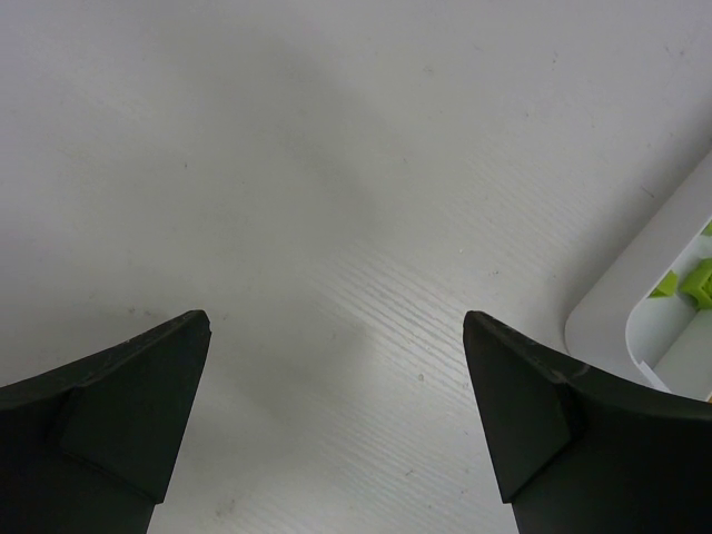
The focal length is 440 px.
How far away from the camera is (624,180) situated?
254 mm

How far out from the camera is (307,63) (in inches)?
8.70

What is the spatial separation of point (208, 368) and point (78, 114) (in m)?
0.129

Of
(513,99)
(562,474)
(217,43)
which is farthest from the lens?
(513,99)

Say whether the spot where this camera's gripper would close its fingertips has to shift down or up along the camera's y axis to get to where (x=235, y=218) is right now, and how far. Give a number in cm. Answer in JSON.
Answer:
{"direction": "up", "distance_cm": 4.2}

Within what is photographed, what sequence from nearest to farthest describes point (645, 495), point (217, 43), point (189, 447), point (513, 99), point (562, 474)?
point (645, 495), point (562, 474), point (189, 447), point (217, 43), point (513, 99)

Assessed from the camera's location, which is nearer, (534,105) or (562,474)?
(562,474)

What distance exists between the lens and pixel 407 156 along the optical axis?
227 millimetres

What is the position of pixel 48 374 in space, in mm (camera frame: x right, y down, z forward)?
(-65, 21, 90)

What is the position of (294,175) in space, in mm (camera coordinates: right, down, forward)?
(-31, -48, 212)

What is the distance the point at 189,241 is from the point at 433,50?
165mm

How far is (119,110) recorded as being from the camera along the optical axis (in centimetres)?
19.8

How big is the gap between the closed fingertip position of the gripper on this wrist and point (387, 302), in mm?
68

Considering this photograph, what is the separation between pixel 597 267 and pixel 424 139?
0.121 metres

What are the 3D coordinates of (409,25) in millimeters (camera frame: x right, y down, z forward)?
(28, -136, 236)

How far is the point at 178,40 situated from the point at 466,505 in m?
0.266

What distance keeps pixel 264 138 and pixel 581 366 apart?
0.567 feet

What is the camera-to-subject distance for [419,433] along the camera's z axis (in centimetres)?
21.0

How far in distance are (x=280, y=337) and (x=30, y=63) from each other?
0.166 meters

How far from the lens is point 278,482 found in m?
0.194

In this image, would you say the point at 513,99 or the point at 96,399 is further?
the point at 513,99

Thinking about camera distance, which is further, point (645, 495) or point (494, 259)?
point (494, 259)

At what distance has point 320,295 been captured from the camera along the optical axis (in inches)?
8.19

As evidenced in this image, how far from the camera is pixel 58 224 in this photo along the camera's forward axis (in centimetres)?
18.7

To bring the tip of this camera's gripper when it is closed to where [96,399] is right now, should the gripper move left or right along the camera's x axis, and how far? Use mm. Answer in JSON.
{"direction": "left", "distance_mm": 46}

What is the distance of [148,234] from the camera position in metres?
0.195

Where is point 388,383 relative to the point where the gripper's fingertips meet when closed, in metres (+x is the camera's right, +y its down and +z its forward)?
(0.020, 0.037, 0.060)
